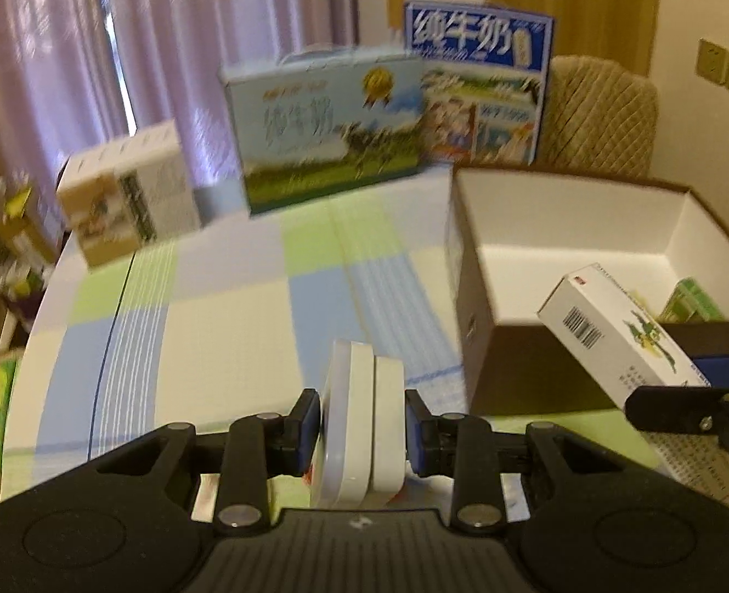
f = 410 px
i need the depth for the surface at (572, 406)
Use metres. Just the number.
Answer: 0.315
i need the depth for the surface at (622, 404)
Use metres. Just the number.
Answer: 0.142
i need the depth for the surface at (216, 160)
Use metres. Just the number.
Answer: 1.416
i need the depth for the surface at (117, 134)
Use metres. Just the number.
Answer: 1.176
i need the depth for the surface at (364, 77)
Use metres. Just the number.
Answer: 0.491
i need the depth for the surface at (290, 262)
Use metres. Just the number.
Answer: 0.488
